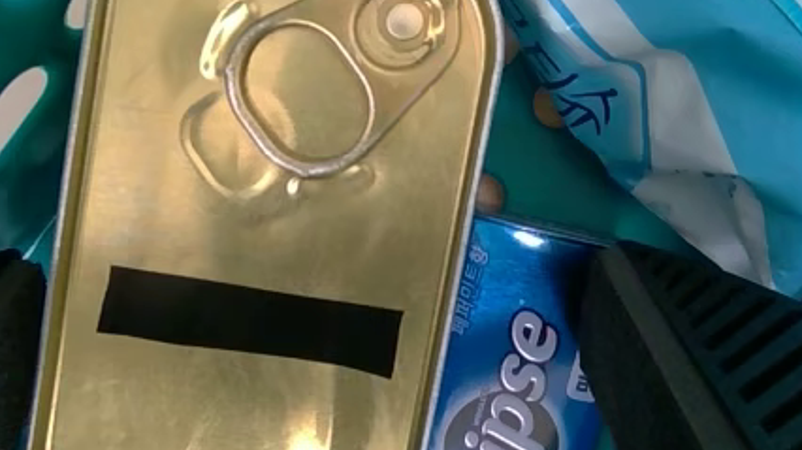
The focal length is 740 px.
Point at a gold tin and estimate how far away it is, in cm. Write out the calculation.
Position in the image: (262, 260)
Edges: (59, 211), (456, 287)
Apparent span = sqrt((456 - 59)^2 + (287 - 211)^2) = 404 px
Real span ≈ 5.7 cm
Depth = focal length * real span / apparent span = 740 * 5.7 / 404 = 10.4 cm
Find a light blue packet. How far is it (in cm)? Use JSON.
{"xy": [725, 10], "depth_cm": 11.2}
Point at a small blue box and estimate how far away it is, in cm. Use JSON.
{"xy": [496, 443], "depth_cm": 13.4}
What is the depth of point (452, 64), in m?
0.103
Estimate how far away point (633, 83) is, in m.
0.122
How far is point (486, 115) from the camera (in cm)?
10.2
